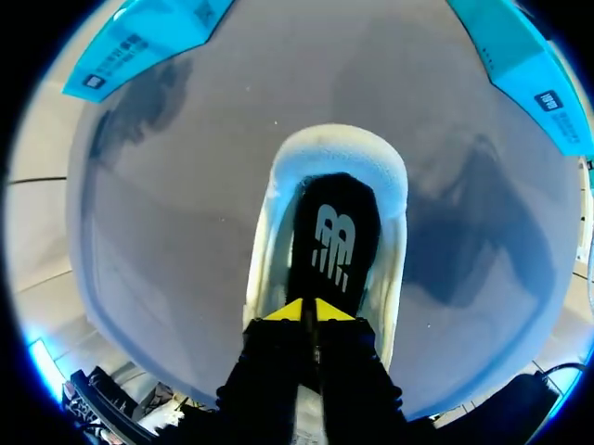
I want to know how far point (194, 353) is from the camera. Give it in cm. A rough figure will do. 21 cm, roughly.
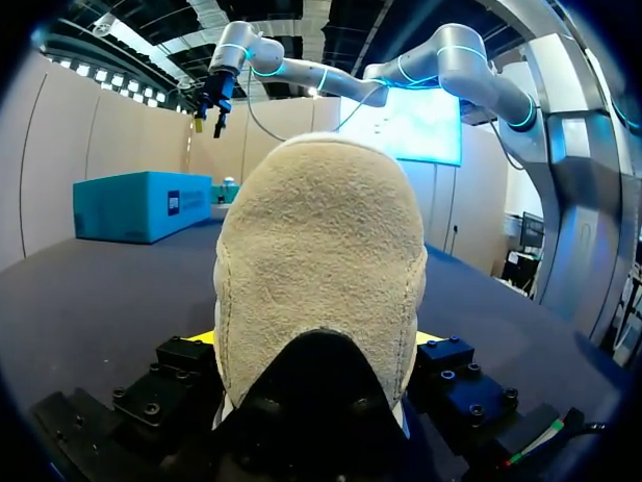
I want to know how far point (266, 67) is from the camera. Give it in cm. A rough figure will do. 49 cm, roughly.
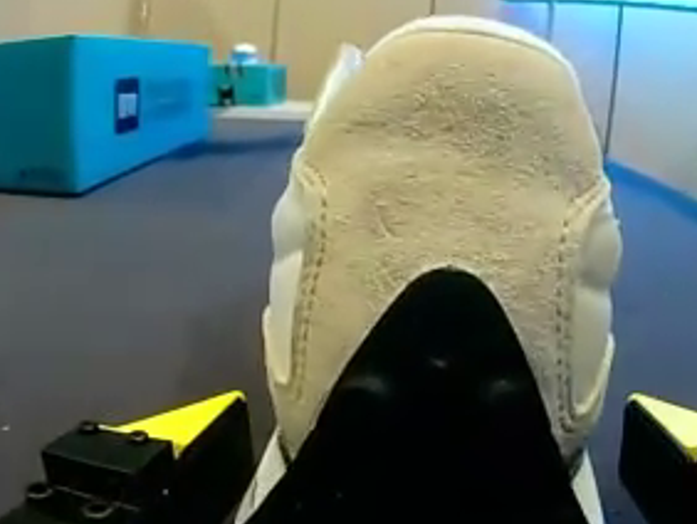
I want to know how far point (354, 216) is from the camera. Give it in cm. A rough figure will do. 8 cm, roughly.
